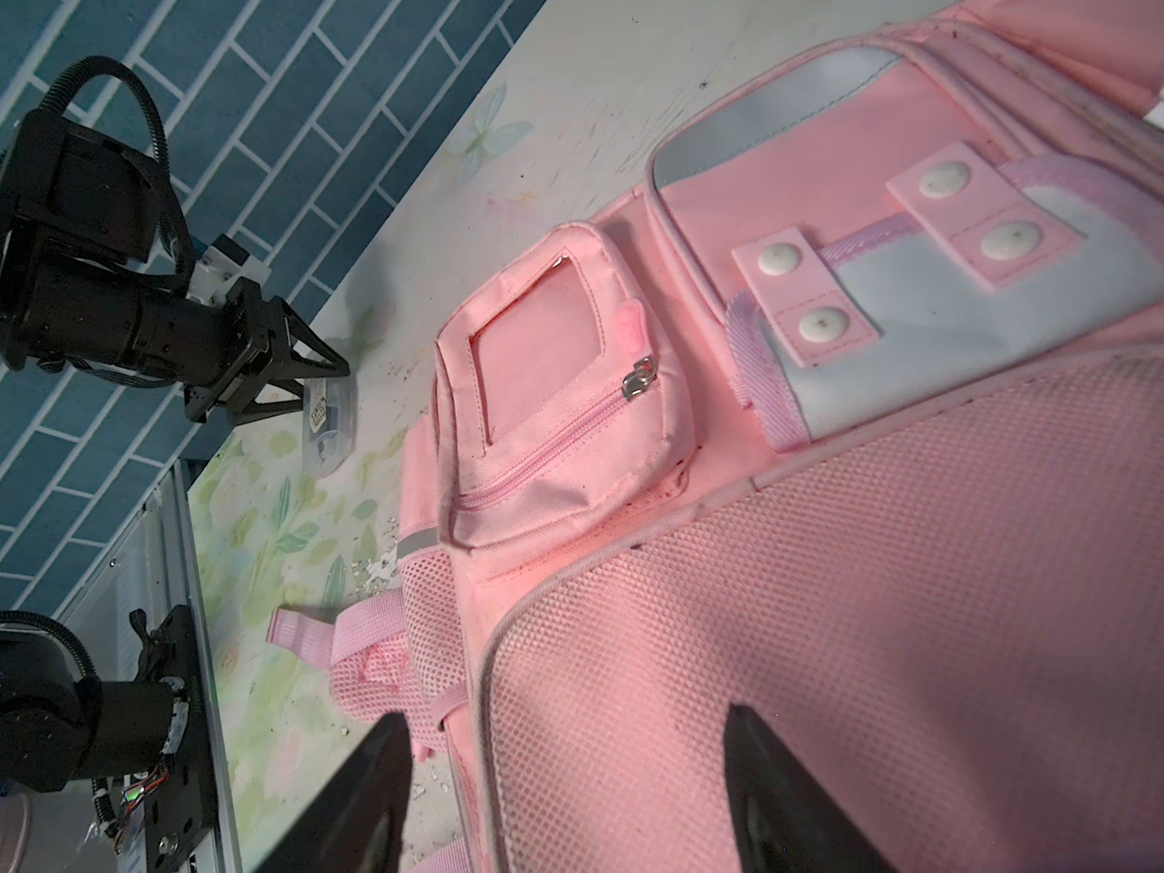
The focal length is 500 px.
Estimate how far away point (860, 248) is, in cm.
17.8
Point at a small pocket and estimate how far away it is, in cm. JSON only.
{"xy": [568, 424], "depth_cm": 20.6}
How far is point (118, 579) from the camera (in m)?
0.58
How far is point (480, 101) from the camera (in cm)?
52.1
